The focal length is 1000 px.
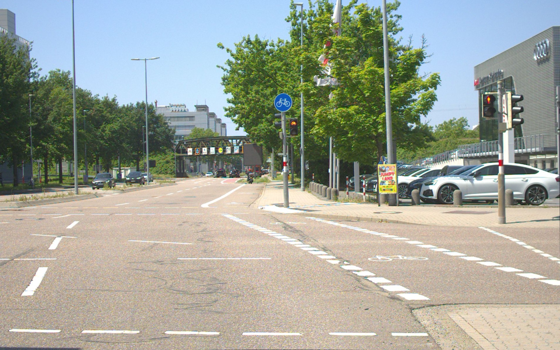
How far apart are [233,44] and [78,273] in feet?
180

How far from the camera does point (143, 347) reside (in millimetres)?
7993

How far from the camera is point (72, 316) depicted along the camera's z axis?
31.3ft

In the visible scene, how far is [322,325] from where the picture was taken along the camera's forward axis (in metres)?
9.07

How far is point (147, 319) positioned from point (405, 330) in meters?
2.41

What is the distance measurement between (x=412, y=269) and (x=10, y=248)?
23.8 feet

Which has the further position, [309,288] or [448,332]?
[309,288]

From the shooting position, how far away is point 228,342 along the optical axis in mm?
8221

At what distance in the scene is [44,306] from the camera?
33.5ft

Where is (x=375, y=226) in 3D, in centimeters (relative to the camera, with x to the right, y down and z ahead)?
(222, 124, 2274)

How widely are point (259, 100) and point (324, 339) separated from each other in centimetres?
5867

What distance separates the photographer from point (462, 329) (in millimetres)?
8898

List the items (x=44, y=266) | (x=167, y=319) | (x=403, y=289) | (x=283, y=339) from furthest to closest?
(x=44, y=266)
(x=403, y=289)
(x=167, y=319)
(x=283, y=339)

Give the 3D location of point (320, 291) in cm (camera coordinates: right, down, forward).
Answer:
(48, 136, 1137)

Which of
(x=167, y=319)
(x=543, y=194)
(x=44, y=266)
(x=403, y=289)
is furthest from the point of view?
(x=543, y=194)

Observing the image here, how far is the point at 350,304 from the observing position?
1033cm

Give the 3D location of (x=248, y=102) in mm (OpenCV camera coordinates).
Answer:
(-2038, -4716, 68955)

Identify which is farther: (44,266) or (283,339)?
(44,266)

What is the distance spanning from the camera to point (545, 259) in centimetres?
1472

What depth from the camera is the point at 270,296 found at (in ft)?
35.9

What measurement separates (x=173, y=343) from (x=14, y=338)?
1368 millimetres

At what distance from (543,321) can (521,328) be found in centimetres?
39

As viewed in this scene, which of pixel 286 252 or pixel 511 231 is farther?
pixel 511 231
